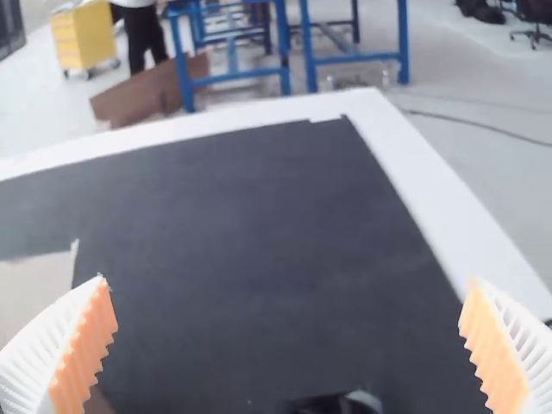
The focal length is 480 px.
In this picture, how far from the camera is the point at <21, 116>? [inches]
145.1
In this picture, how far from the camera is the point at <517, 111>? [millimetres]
2805
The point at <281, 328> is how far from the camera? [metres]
0.503
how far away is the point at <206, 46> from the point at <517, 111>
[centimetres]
280.7
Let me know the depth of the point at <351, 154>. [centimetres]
80.9
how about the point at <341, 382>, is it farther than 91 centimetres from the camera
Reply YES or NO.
NO
